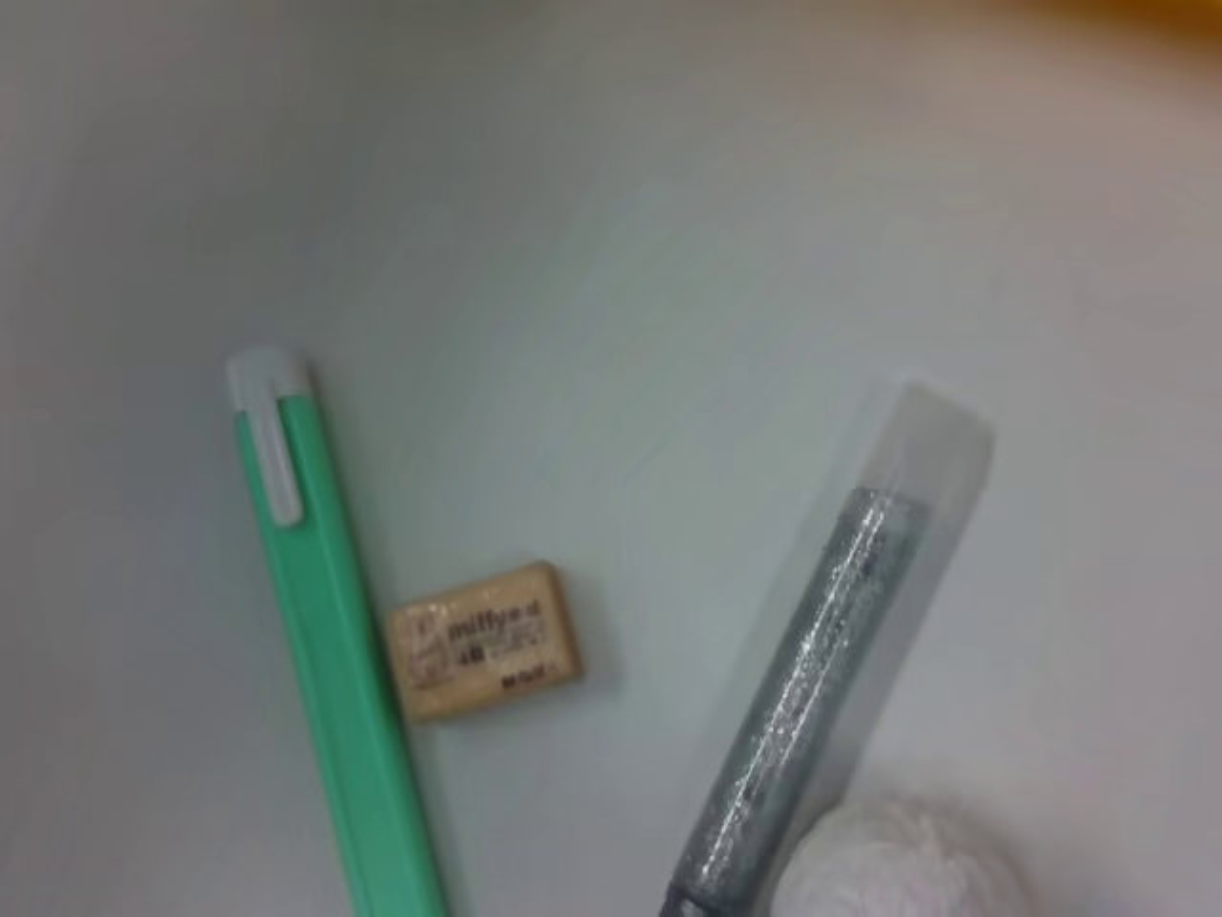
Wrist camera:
Prompt: If only the right half of the picture were kept, would the silver glitter glue tube be cropped out?
Response: no

Prompt: Of the two sideways gaps around the silver glitter glue tube, is the gap to the left border the smaller one?
Response: no

